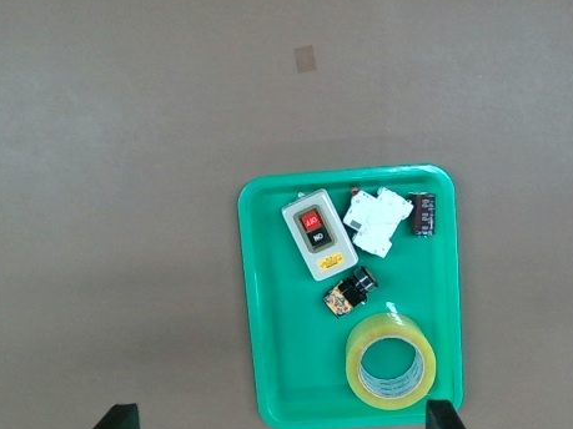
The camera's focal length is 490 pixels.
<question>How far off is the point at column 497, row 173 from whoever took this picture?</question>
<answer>58.7 cm</answer>
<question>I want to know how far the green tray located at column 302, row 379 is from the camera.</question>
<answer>64.0 cm</answer>
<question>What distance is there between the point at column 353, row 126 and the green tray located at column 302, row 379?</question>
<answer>33.8 cm</answer>
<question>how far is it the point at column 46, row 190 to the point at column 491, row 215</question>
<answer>56.7 cm</answer>
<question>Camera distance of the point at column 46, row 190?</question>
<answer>63.8 cm</answer>
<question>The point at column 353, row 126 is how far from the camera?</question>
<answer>59.5 cm</answer>
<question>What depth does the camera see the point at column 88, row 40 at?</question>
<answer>61.2 cm</answer>
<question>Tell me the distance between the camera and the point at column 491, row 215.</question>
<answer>59.4 cm</answer>
